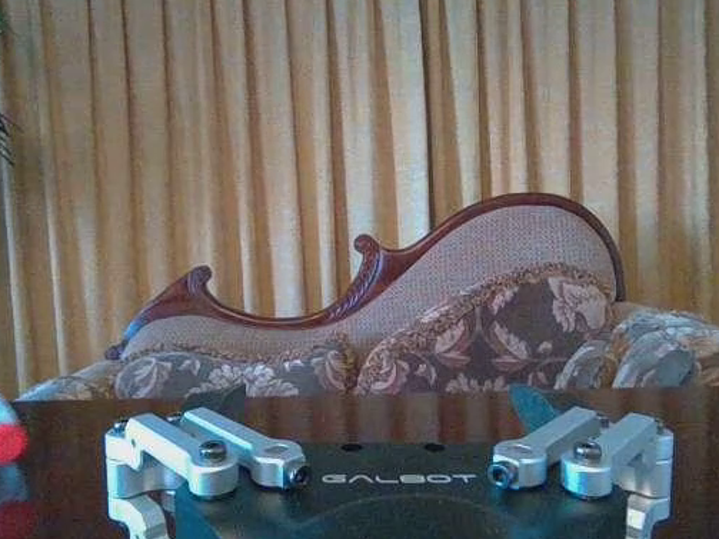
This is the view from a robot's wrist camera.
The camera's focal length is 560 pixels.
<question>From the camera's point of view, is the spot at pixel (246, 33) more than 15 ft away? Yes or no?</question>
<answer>no</answer>
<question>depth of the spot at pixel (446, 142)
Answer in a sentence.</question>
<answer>Measured from the camera, the spot at pixel (446, 142) is 7.6 ft away.</answer>
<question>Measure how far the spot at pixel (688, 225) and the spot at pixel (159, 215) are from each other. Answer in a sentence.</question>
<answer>The actual distance between the spot at pixel (688, 225) and the spot at pixel (159, 215) is close to 7.3 ft.</answer>
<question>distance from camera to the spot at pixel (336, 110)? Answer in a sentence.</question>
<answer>The spot at pixel (336, 110) has a depth from the camera of 7.6 ft.</answer>
